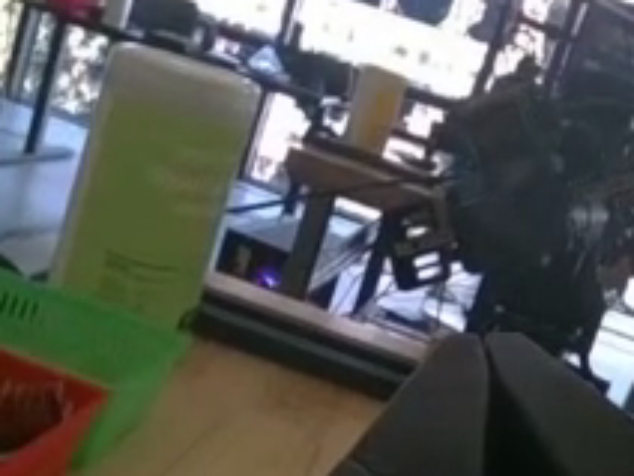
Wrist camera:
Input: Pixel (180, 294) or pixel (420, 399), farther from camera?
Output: pixel (180, 294)
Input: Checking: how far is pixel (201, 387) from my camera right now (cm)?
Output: 71.1
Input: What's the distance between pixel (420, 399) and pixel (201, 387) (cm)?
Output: 63.8
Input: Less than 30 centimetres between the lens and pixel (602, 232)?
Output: no
